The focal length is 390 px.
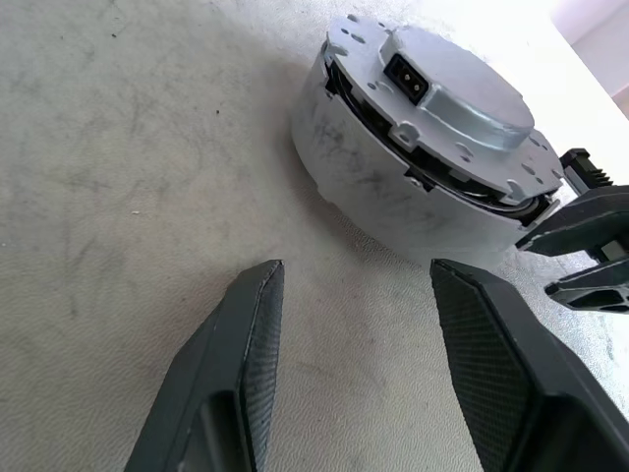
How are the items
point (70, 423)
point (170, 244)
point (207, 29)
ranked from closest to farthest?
point (70, 423) → point (170, 244) → point (207, 29)

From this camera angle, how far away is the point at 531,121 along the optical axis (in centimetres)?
11.5

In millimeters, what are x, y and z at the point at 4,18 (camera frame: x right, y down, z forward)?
(-76, -54, 94)

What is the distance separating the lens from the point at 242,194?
0.345ft

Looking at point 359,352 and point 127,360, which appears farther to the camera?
point 359,352

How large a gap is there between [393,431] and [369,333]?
25 mm

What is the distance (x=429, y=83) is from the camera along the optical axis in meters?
0.099

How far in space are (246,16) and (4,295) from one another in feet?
0.419

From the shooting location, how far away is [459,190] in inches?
3.78

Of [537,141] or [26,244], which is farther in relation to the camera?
[537,141]

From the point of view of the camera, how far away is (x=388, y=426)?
0.096 meters

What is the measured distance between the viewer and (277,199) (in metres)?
0.110

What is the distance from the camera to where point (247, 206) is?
4.09 inches

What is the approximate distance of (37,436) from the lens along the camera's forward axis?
6.2 cm

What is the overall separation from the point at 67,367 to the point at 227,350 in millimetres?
29

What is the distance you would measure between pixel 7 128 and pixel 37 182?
0.56 inches

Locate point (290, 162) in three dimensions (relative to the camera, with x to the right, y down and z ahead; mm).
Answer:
(-8, -23, 121)

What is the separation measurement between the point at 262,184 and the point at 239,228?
18 millimetres

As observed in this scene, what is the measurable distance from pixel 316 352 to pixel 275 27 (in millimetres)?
129

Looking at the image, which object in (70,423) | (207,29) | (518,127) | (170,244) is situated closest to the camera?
(70,423)

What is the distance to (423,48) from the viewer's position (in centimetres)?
11.2

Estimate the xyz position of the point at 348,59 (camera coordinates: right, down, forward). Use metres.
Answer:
(0.009, -0.049, 0.105)

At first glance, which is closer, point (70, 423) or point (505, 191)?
point (70, 423)
